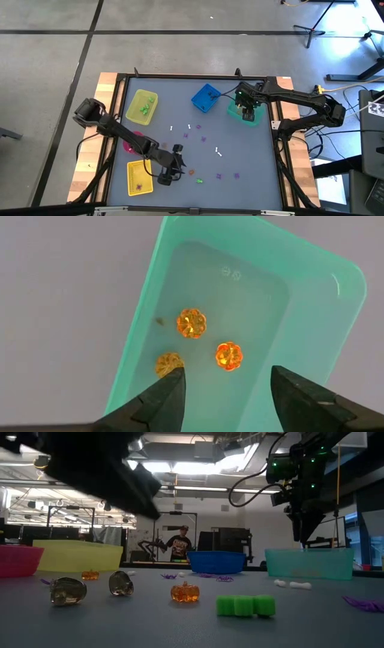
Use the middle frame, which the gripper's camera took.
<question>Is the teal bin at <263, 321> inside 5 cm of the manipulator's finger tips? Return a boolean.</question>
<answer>false</answer>
